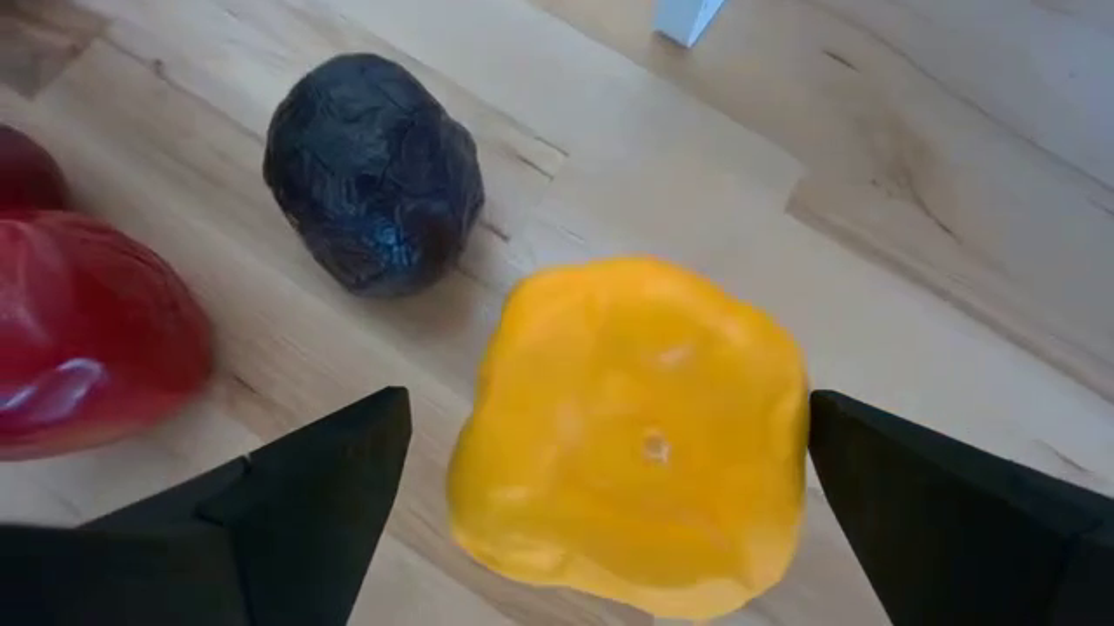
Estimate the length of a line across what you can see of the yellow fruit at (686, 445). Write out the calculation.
Real size ≈ 6.2 cm
Endpoints: (475, 391), (804, 475)
Size in pixels = √((804 - 475)² + (475 - 391)²) = 340 px
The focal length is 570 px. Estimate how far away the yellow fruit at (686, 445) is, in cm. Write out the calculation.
Distance = focal length × real size / size in pixels = 570 × 6.2 / 340 = 10.4 cm
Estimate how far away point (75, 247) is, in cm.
13.4
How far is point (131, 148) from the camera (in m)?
0.188
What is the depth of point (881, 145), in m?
0.197
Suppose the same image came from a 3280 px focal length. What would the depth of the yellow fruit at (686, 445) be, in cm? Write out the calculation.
Distance = focal length × real size / size in pixels = 3280 × 6.2 / 340 = 59.8 cm
